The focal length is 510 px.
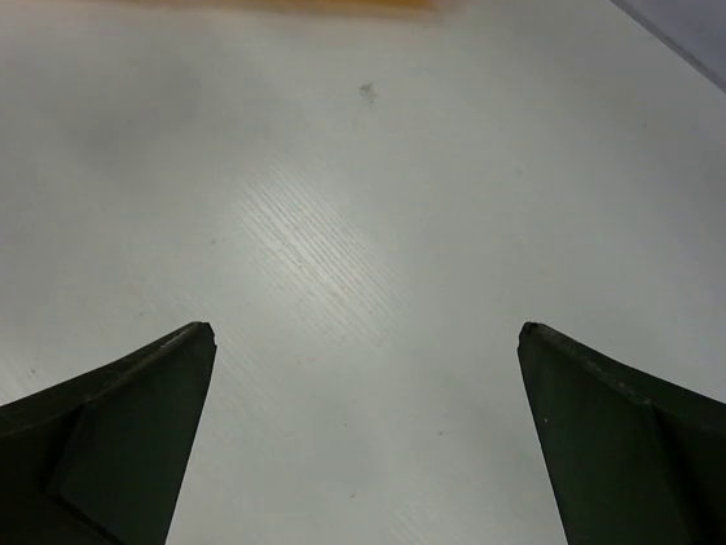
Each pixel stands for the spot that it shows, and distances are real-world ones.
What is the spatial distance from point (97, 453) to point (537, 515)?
12.18 inches

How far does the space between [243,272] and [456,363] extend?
0.524 feet

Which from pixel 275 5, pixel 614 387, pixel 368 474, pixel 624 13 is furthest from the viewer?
pixel 624 13

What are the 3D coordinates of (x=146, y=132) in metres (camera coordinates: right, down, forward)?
(-0.165, -0.106, 0.384)

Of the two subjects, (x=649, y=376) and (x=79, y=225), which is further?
(x=79, y=225)

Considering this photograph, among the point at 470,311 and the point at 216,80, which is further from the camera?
the point at 216,80

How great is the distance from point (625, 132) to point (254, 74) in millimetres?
316

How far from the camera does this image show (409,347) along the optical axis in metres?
0.352

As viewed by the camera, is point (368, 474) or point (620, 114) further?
point (620, 114)

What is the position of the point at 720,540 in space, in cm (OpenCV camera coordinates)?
(4.6, 3.4, 6.5)

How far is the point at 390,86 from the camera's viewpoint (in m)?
0.420

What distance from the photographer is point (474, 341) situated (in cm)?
35.7

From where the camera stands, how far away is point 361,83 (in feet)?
1.371

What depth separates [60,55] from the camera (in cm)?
39.8

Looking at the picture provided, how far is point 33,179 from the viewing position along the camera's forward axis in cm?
36.3

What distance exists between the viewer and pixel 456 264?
1.229 ft

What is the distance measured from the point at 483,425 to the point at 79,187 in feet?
1.080

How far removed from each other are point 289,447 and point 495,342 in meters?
0.156

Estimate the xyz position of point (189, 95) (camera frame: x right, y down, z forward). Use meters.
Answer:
(-0.137, -0.140, 0.398)

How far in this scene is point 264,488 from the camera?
1.033 feet

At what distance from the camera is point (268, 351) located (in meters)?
0.341

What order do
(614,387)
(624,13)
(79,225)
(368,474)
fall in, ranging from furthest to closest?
(624,13) → (79,225) → (368,474) → (614,387)

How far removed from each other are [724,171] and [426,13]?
0.291 metres
